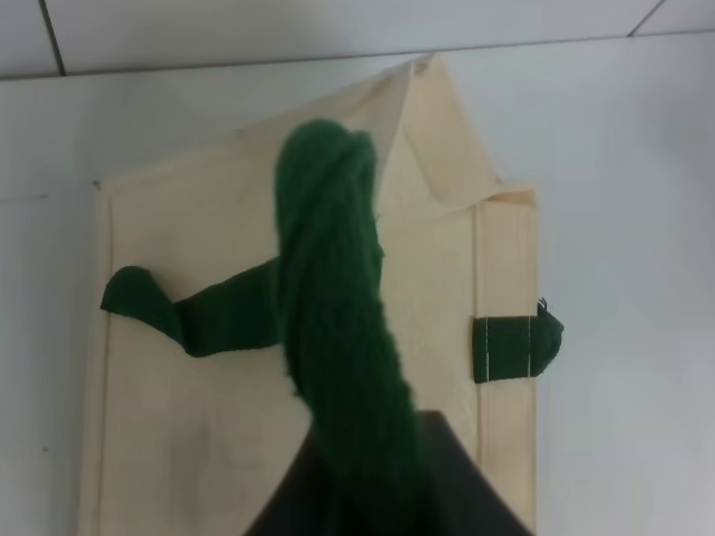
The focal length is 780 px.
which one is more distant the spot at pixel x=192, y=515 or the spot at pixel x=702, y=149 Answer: the spot at pixel x=702, y=149
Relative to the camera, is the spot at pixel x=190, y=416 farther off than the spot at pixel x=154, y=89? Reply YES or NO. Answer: NO
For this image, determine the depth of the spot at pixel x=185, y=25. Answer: approximately 452 mm
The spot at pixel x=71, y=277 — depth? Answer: approximately 461 mm
